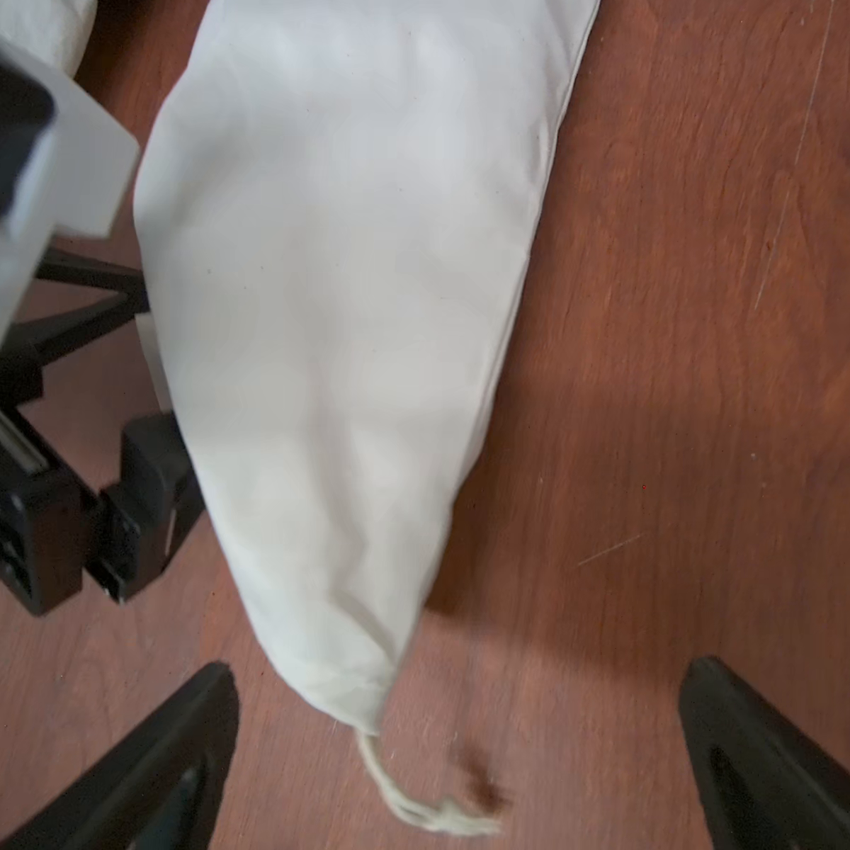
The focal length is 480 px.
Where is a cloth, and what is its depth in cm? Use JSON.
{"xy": [348, 161], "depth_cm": 17.8}
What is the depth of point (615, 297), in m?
0.196
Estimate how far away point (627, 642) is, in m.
0.170
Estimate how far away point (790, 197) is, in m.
0.186
